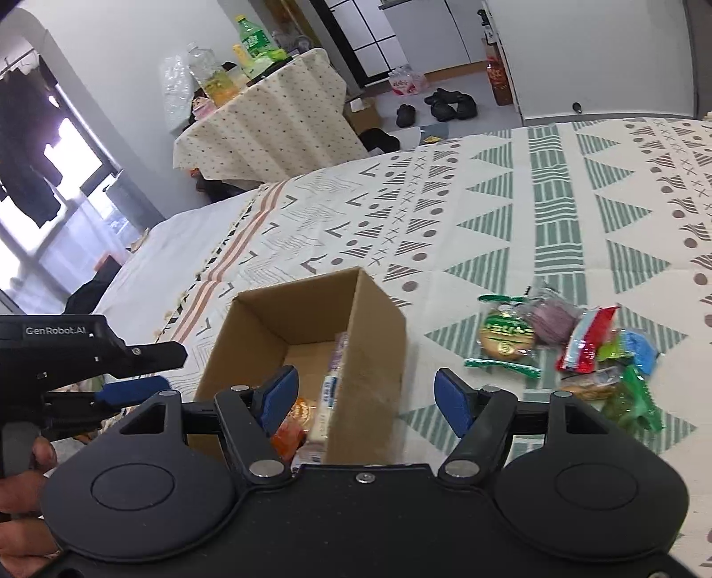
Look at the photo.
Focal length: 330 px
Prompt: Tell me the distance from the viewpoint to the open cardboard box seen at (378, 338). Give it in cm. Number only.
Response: 23.7

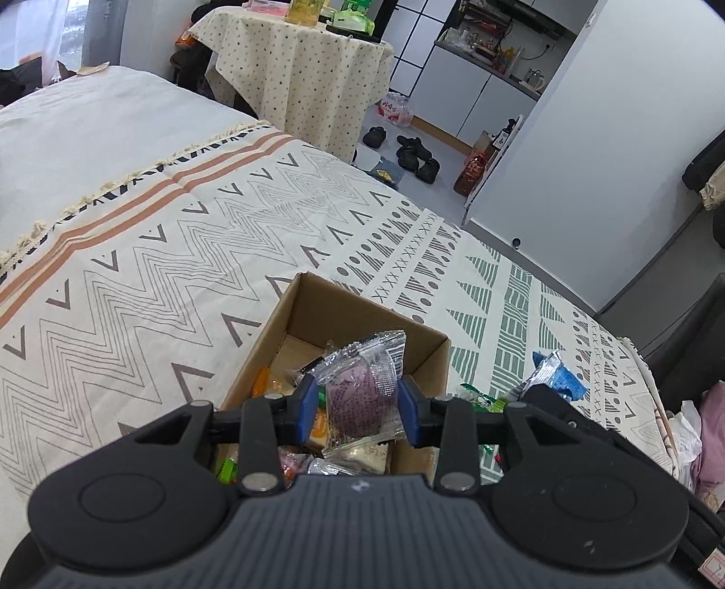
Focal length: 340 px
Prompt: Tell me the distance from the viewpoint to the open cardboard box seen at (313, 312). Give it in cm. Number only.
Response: 31.3

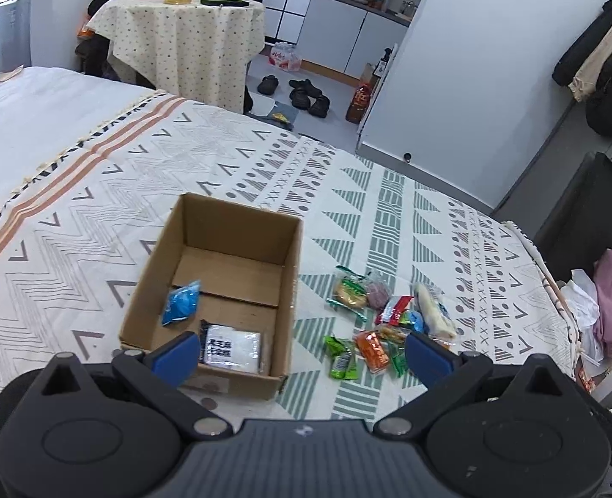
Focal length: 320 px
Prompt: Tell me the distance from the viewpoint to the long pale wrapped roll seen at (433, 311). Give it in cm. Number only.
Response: 41.2

